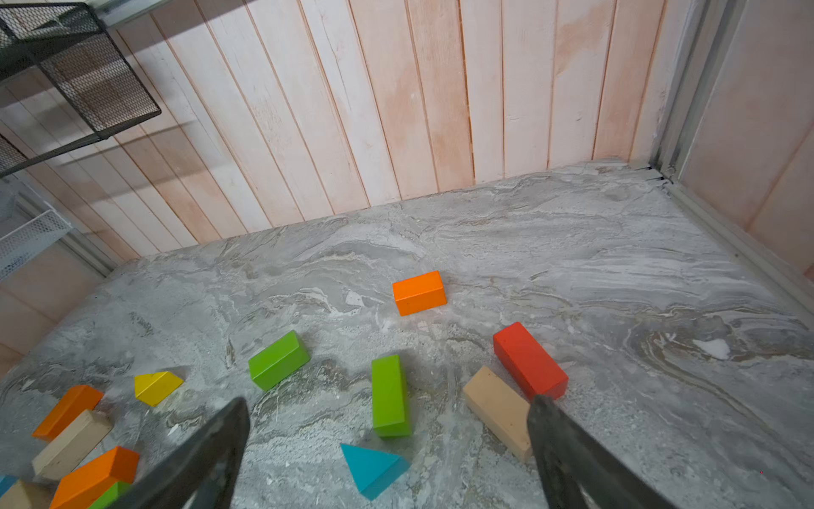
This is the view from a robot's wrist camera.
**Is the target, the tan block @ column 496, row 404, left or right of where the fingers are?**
right

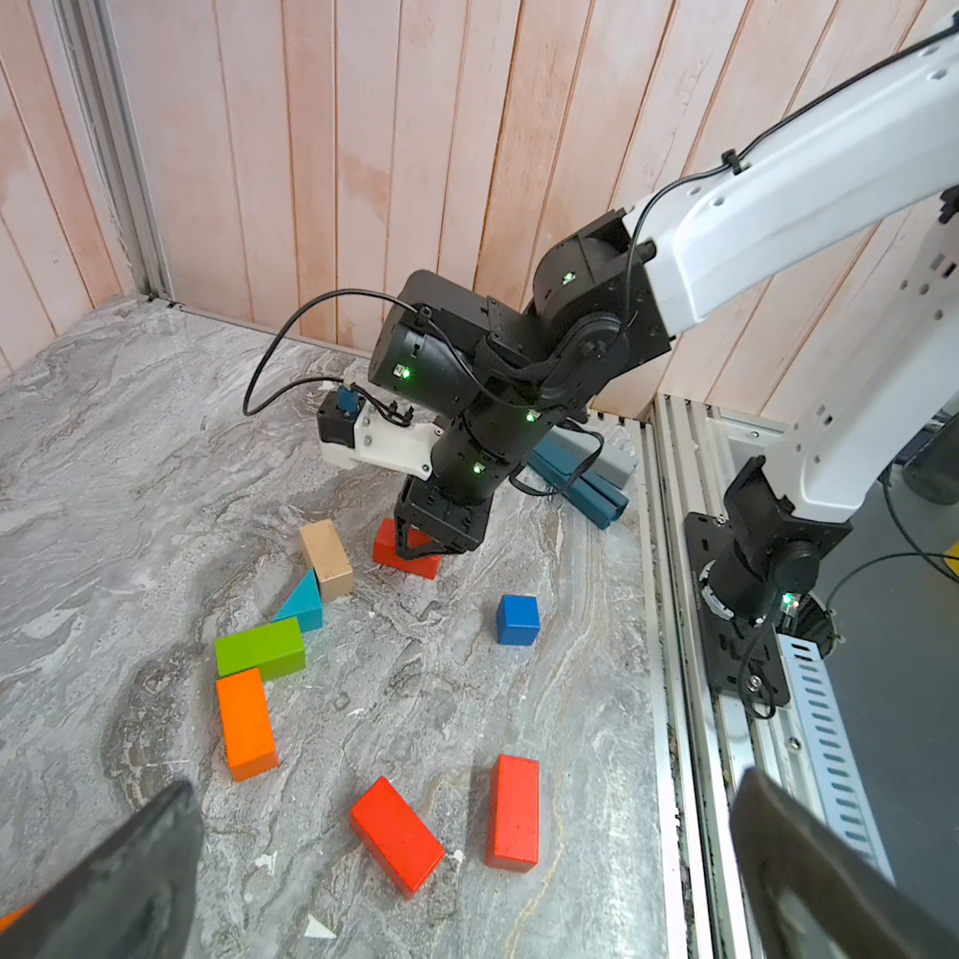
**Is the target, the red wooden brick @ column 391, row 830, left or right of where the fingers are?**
left

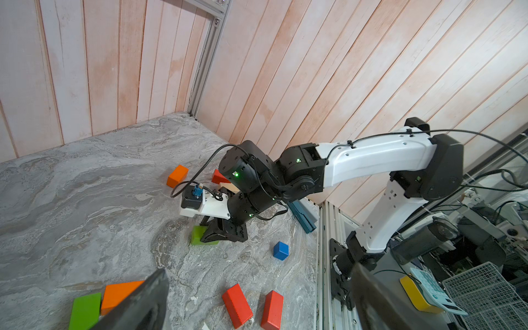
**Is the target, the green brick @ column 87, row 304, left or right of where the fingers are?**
left

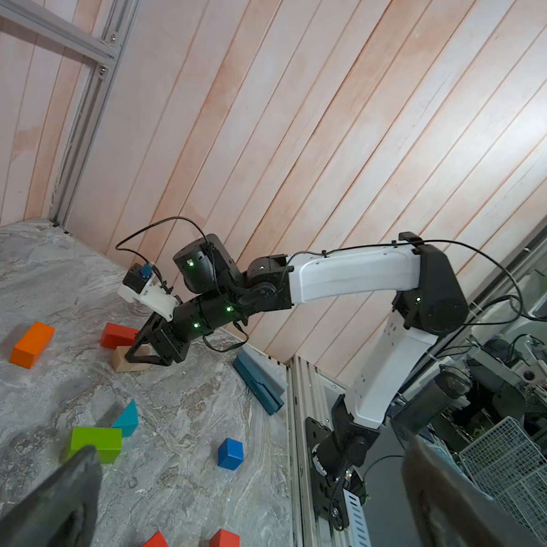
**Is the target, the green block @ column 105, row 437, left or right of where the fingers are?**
left

